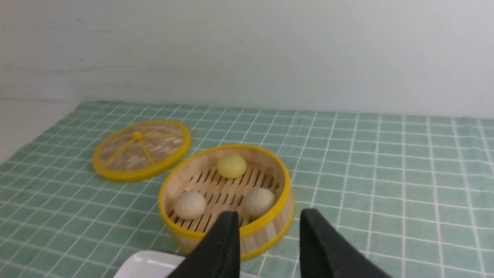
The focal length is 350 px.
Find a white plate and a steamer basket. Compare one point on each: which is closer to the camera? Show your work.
White plate: pixel (149, 263), depth ≈ 54.6 cm
Steamer basket: pixel (194, 177), depth ≈ 67.7 cm
Compare the depths: 54.6 < 67.7
Closer: white plate
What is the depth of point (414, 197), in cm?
58.2
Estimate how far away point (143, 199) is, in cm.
69.5
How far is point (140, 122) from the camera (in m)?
0.966
